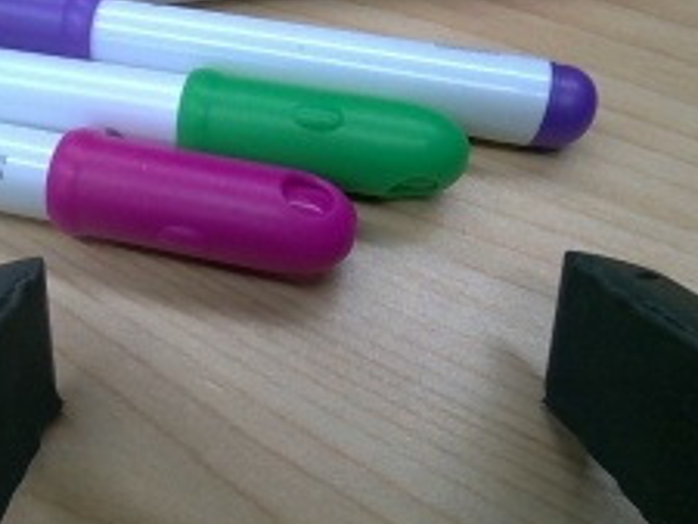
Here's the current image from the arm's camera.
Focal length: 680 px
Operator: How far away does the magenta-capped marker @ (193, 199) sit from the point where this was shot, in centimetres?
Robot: 10 cm
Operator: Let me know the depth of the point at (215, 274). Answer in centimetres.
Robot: 11 cm
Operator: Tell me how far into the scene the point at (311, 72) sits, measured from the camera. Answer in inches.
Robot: 5 in
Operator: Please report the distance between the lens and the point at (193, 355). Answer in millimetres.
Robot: 106 mm
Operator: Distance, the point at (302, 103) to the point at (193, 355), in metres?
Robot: 0.04 m
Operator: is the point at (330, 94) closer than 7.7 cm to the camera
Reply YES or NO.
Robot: NO
